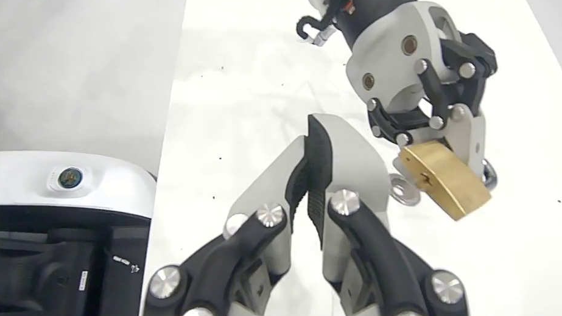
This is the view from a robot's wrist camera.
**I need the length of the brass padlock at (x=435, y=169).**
about 47 millimetres

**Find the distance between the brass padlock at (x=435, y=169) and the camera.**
about 152 millimetres

